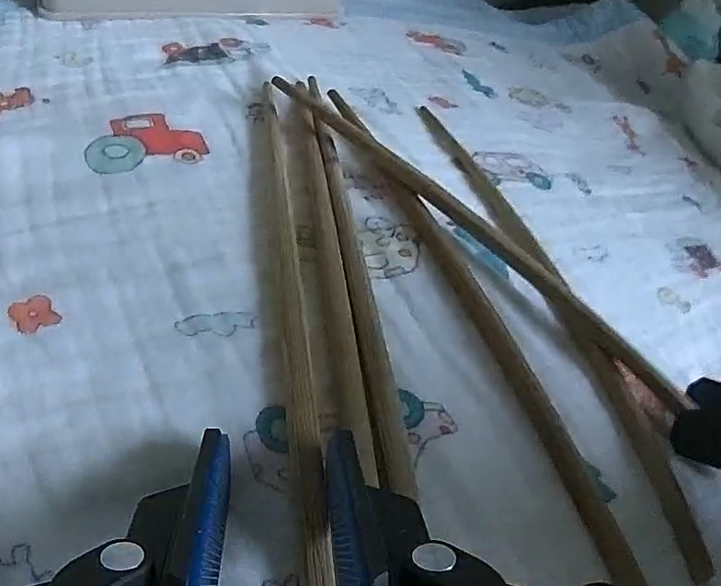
the depth at the loose chopsticks at 348,281?
A: 8 cm
B: 17 cm
-> B
Estimate depth: the surface at 231,523.
A: 11 cm
B: 22 cm
C: 8 cm
D: 16 cm
-> A
Looking at this photo, what's the depth of the surface at 231,263?
A: 9 cm
B: 16 cm
-> B
How big is the depth gap between the surface at 155,87 and the surface at 264,474?
A: 9 cm
B: 6 cm
-> A
What's the depth to the surface at 611,427?
A: 17 cm
B: 35 cm
-> A
The surface at 506,293 vs the surface at 394,470: is the first one farther from the camera?
A: No
B: Yes
-> B
